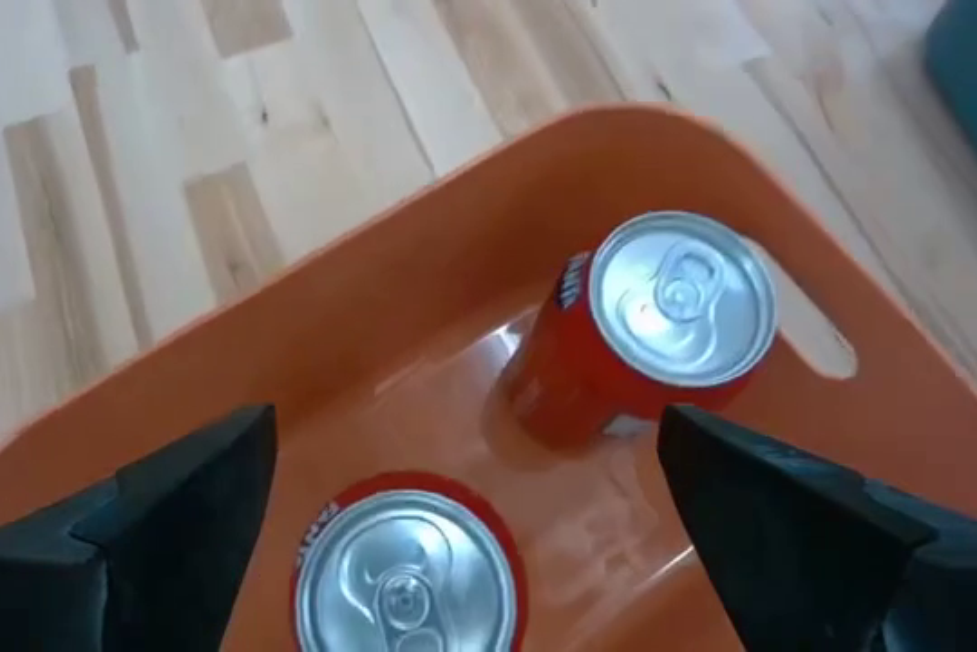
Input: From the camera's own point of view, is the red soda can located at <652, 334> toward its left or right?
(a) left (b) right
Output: b
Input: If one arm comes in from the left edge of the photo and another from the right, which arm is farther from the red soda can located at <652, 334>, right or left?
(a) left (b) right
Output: a
